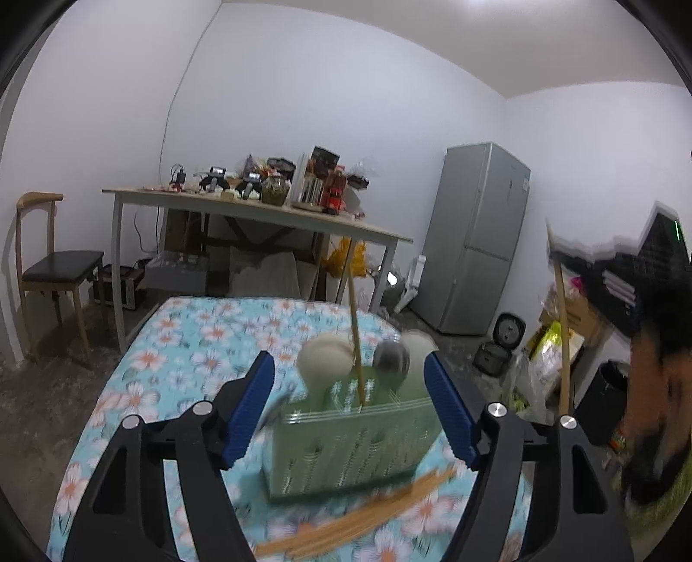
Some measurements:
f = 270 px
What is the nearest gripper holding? Nothing visible
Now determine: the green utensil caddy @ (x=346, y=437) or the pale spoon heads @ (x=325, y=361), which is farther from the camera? the pale spoon heads
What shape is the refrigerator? A tall rectangular box
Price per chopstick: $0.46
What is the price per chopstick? The price is $0.46 per chopstick.
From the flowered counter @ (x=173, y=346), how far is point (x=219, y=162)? 193.9cm
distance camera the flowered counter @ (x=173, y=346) 37.3cm
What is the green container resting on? The green container is on a table covered with a floral cloth.
